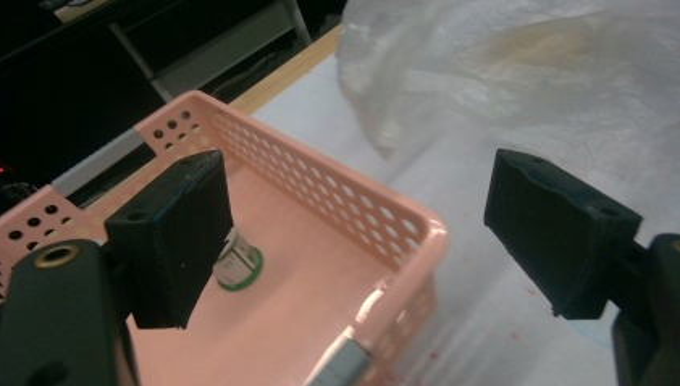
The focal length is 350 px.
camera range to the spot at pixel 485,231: 23.8 cm
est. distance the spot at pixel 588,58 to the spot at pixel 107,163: 44.5 cm
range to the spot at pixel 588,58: 32.0 cm
